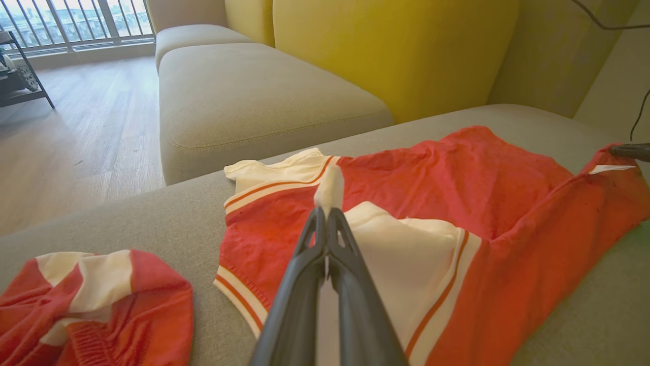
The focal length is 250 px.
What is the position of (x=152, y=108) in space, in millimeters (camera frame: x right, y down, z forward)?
(-1098, -549, 1549)

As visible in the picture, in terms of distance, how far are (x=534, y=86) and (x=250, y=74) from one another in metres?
0.813

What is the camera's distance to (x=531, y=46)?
0.628m

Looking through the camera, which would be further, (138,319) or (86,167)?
(86,167)

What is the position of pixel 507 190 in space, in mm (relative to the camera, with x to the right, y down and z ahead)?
(200, -4, 268)

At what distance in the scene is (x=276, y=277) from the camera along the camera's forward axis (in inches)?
7.60

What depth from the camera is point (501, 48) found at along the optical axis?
648 mm

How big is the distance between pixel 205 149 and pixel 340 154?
0.909 feet

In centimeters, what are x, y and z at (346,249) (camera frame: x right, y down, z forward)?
(0.7, 1.9, 8.3)

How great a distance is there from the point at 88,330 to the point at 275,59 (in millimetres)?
1021

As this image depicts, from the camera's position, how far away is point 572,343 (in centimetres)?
16.4

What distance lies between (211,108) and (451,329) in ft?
1.912

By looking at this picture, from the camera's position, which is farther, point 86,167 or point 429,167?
point 86,167

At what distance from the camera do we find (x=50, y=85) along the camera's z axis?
1936 millimetres

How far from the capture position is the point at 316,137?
0.557 metres

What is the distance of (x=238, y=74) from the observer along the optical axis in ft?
2.443

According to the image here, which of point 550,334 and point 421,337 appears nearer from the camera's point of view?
point 421,337

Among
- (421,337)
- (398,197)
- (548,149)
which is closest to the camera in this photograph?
(421,337)

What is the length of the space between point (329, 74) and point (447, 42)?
0.369 m

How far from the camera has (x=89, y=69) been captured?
2.345 metres

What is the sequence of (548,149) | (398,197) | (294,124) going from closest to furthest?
(398,197) < (548,149) < (294,124)

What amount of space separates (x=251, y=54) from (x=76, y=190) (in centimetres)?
85.3

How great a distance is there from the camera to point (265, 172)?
0.308 meters
